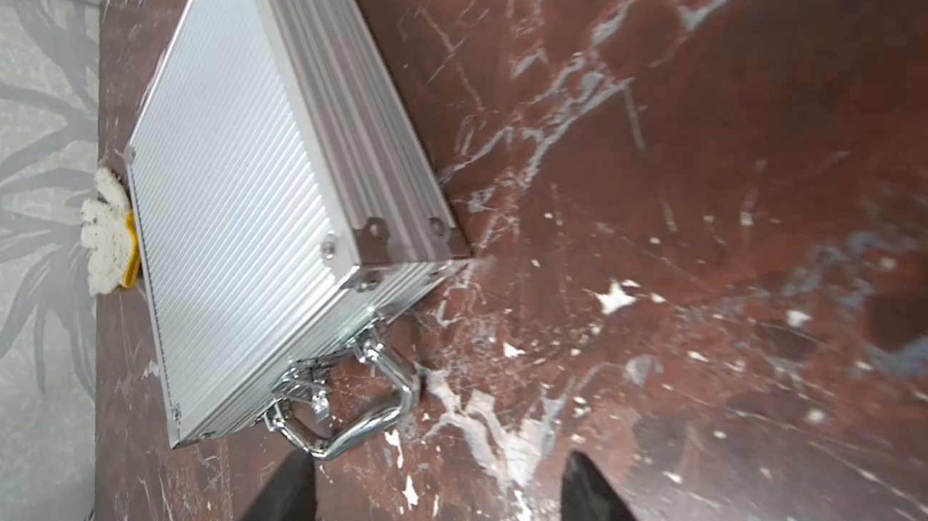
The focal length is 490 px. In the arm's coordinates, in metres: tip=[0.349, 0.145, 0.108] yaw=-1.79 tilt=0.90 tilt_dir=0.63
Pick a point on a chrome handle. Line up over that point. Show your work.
Chrome handle: at (386, 361)
Where the gripper would land: (635, 371)
Offset right in the image ~ -0.108 m
Offset up in the image ~ -0.012 m, ignoring height (the point only appears above the landing spot because of the viewpoint)
Image right, in the arm's axes = (cos(yaw), sin(yaw)) = (cos(-1.79), sin(-1.79)) = (-0.217, -0.976)
Image up, in the arm's axes = (-sin(yaw), cos(yaw)) = (0.976, -0.217)
Move = offset right * image right + offset up * image up = -0.108 * (-0.217, -0.976) + (-0.012) * (0.976, -0.217) = (0.012, 0.108) m
New position = tip + move = (0.349, 0.145) + (0.012, 0.108) = (0.361, 0.253) m
Length of the move = sqrt(0.012**2 + 0.108**2) = 0.109 m
Lined up to begin with (within 0.02 m)? 0.109 >= 0.02, so no
